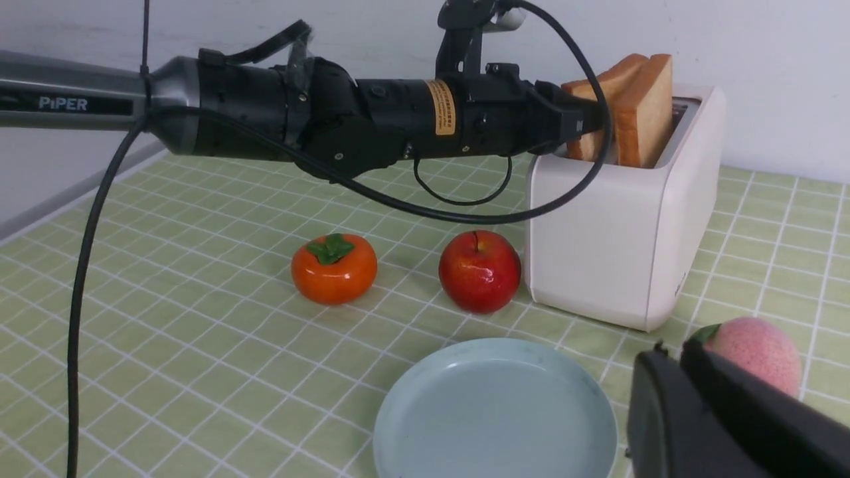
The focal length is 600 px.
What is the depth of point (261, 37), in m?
1.03
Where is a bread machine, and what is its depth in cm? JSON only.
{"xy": [612, 246], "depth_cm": 48.8}
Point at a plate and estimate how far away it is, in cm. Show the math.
Position in the image: (497, 412)
Opposite edges: (380, 407), (611, 407)
Apparent size = 611 - 380 = 231 px
Real size ≈ 18.4 cm
Depth = focal length × real size / apparent size = 600 × 18.4 / 231 = 47.8 cm
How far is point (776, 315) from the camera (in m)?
0.54
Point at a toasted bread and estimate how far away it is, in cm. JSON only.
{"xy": [615, 78], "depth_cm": 48.7}
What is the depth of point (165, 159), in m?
1.06
